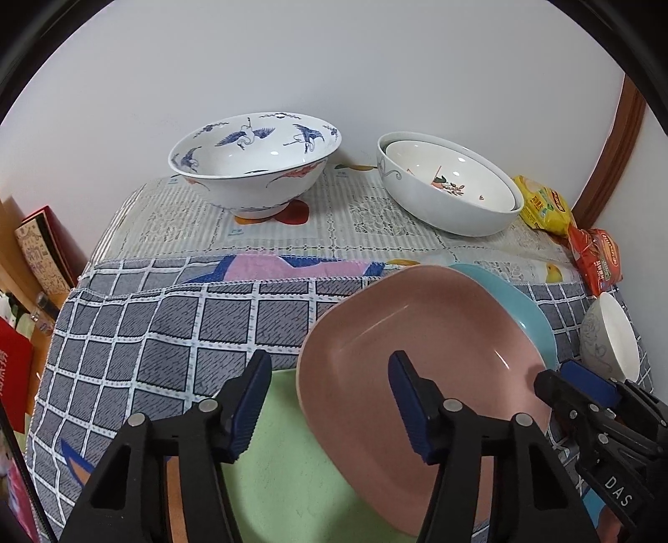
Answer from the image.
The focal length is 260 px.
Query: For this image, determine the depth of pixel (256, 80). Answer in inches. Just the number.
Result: 9
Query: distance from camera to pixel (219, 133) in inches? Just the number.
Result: 10
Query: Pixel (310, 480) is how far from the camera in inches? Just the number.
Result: 5
